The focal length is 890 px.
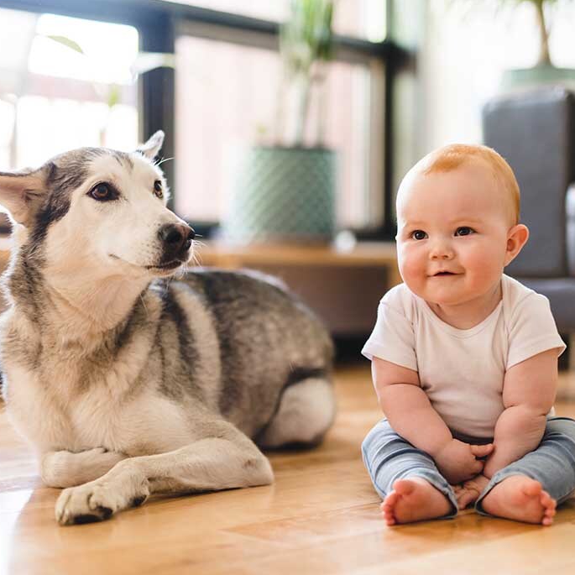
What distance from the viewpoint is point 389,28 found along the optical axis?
487cm

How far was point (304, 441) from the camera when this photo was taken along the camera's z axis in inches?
83.7

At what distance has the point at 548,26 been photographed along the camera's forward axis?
3724mm

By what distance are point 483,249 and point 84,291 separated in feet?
2.45

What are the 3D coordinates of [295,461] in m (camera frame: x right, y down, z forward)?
(0.02, 0.39, 1.99)

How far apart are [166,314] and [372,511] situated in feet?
2.08

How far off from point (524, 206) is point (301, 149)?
126 centimetres

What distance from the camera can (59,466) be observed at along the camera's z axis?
1.65 m

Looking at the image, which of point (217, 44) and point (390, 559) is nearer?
point (390, 559)

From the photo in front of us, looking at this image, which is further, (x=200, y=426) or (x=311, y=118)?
(x=311, y=118)

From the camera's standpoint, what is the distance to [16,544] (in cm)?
130

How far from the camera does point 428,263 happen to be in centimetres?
149

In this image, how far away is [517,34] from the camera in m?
4.34

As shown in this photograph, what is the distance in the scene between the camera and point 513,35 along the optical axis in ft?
14.3

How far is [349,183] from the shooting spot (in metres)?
4.95

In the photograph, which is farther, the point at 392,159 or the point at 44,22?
the point at 392,159

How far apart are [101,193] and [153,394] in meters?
0.39

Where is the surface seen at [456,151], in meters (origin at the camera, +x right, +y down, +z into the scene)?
(0.28, -0.23, 1.50)

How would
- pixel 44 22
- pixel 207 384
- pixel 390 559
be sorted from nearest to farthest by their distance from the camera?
1. pixel 390 559
2. pixel 207 384
3. pixel 44 22

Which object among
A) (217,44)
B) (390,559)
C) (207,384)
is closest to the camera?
(390,559)

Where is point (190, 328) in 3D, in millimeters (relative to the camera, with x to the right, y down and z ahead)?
(-211, 90, 1946)

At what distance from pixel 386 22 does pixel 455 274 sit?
367 centimetres

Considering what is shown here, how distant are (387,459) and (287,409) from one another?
61cm
